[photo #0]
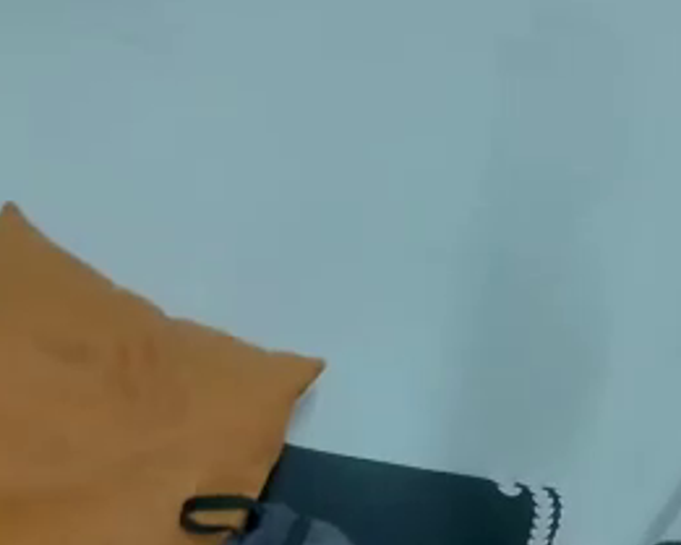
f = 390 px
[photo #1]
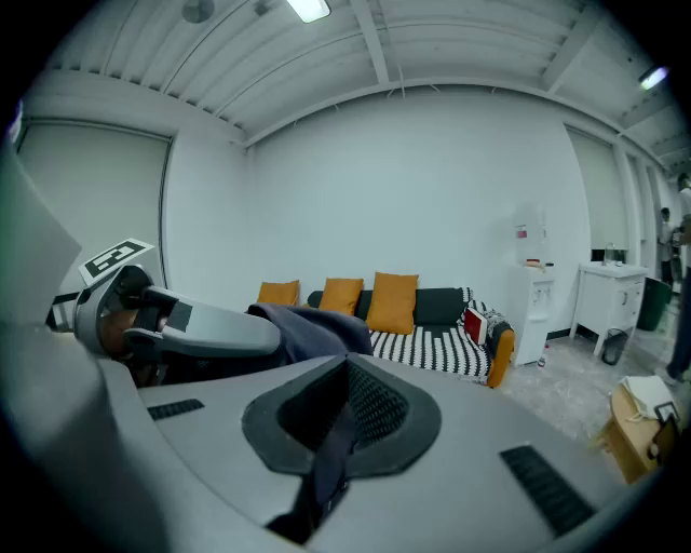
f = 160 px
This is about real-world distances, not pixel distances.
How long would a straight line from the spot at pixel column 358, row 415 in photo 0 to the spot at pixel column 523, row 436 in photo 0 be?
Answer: 267mm
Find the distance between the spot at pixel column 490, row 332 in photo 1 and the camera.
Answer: 766mm
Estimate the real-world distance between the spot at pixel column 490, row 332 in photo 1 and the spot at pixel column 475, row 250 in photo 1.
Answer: 767mm
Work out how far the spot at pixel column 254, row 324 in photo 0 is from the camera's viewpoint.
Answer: 482mm
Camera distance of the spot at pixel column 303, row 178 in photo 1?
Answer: 1693mm
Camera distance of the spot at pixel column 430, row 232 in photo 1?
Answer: 1341mm
